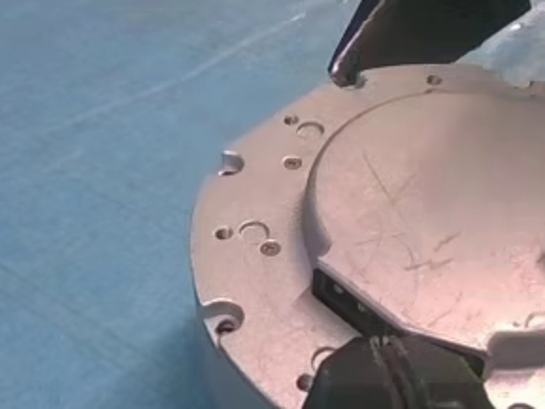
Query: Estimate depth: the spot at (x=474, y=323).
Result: ~3.9 inches
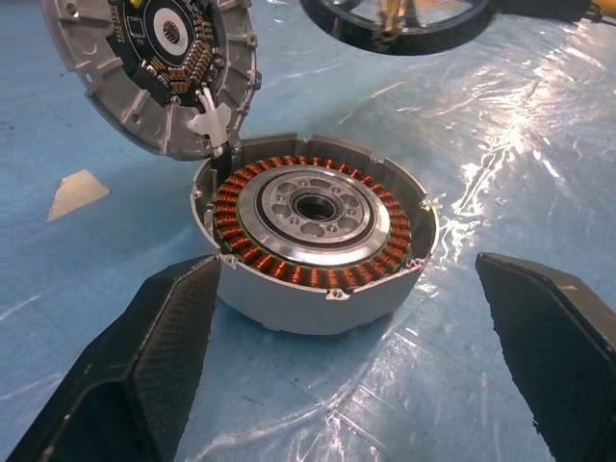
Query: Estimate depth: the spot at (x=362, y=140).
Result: ~10.0 inches
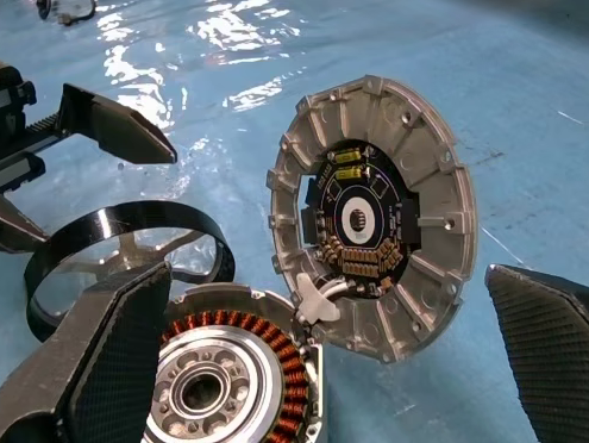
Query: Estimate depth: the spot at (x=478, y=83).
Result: ~14.5 inches
